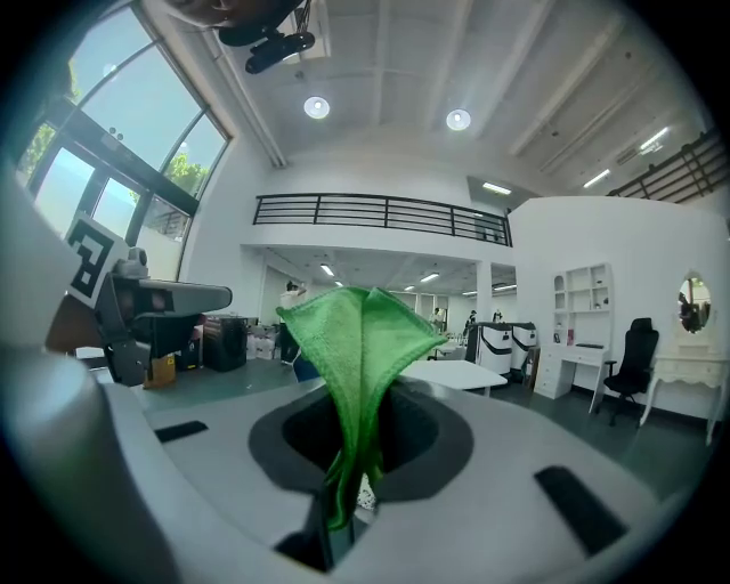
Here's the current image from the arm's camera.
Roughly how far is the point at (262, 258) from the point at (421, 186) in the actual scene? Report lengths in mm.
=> Straight line: 4247 millimeters.
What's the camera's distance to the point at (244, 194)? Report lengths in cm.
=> I'd say 293.3 centimeters.
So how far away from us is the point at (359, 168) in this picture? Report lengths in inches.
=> 137.7 inches, roughly.
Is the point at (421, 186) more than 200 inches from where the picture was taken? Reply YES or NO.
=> NO
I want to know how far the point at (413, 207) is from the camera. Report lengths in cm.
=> Looks like 335.1 centimeters.
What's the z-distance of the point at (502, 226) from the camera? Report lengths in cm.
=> Its depth is about 332.9 centimeters.
